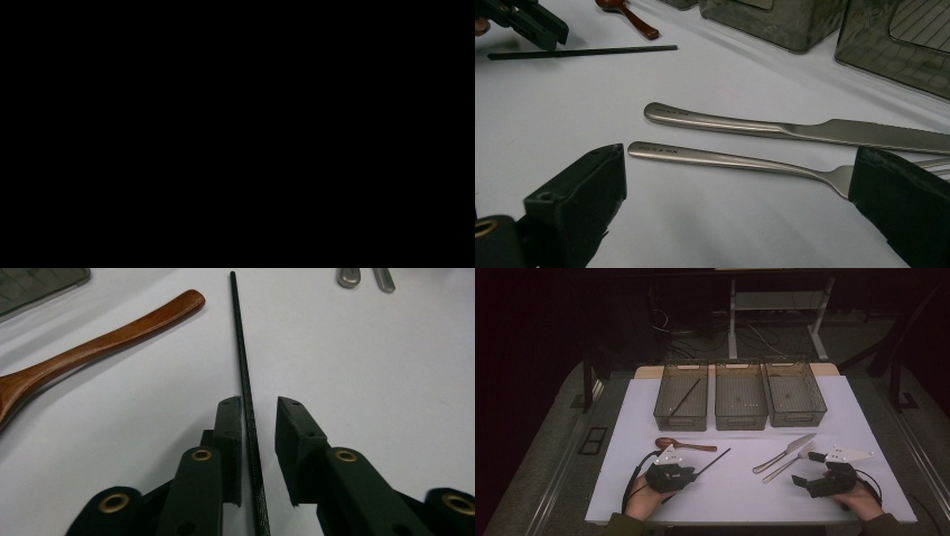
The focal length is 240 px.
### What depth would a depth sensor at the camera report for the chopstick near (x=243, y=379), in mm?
137

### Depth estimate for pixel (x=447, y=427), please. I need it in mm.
141

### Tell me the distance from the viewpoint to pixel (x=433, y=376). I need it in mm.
160

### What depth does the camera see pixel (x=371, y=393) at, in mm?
146

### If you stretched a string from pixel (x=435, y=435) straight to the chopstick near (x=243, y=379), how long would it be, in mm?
114

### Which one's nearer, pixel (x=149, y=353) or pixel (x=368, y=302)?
pixel (x=149, y=353)

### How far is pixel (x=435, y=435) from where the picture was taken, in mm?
137

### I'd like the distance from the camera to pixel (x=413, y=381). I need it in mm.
156

